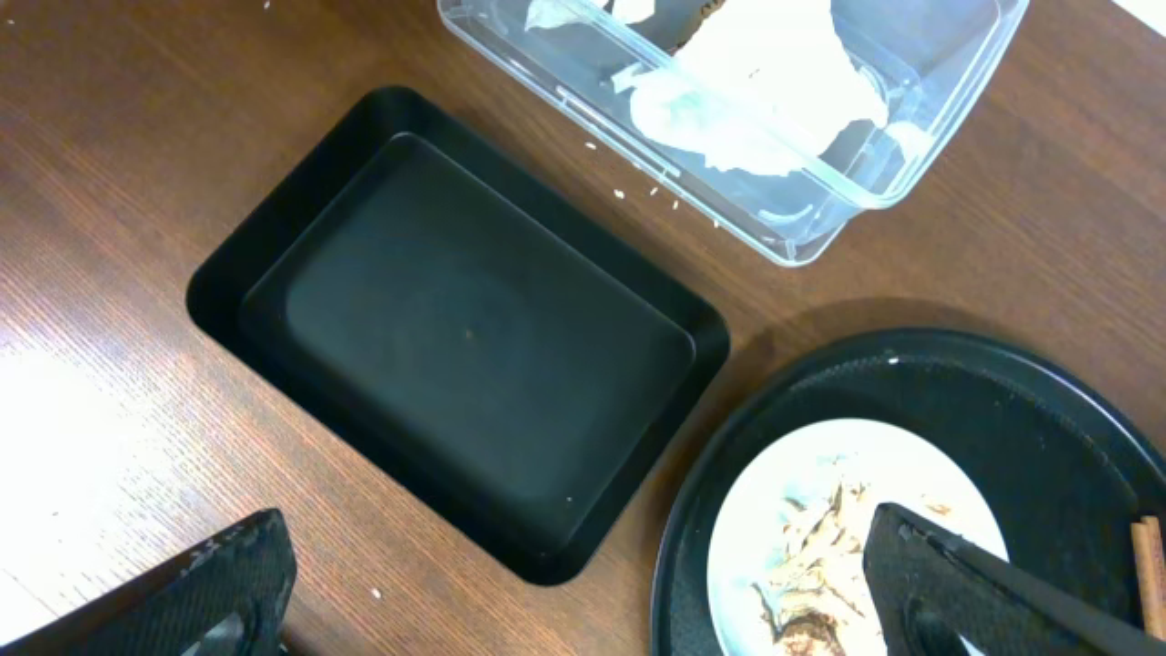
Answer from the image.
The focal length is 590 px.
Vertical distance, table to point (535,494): 0 inches.
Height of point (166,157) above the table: 0 inches.
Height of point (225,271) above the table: 1 inch.
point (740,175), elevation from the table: 1 inch.
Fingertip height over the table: 11 inches.
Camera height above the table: 15 inches.
